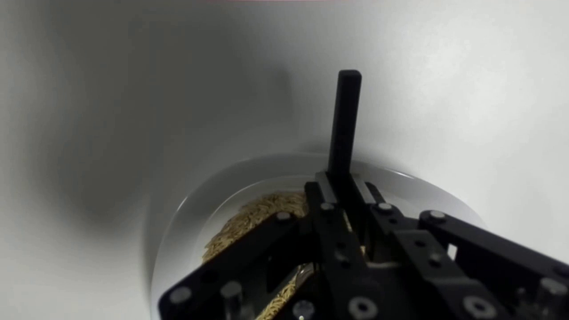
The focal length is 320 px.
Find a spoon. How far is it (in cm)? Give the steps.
Pixel: (345, 120)
Edges: (337, 177), (350, 69)
Size in the image = sqrt((350 - 337)^2 + (177 - 69)^2) = 109 px
True size: about 5.3 cm
Distance from the camera = focal length * true size / size in the image = 320 * 5.3 / 109 = 15.6 cm
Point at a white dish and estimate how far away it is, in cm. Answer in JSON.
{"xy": [180, 242], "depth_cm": 21.6}
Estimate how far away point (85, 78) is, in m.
0.197
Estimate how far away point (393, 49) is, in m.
0.193
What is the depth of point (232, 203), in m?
0.214
